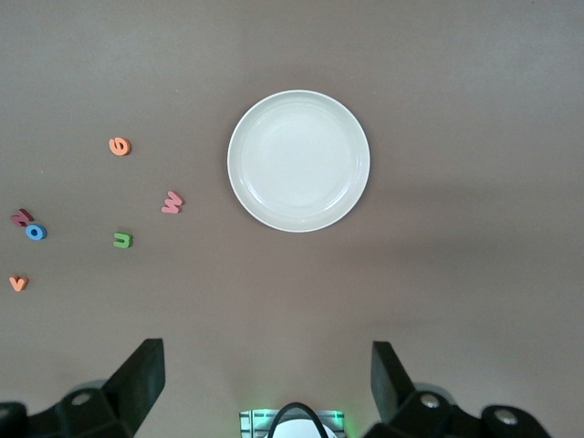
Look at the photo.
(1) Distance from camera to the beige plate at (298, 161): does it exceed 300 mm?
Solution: yes
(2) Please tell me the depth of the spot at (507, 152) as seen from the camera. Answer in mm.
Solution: ~511 mm
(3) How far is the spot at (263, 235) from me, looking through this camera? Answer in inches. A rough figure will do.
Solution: ~22 in
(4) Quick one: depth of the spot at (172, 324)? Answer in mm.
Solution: ~604 mm
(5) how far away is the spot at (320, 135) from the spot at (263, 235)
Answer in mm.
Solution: ~176 mm
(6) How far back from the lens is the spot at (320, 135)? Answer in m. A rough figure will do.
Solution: ~0.50 m
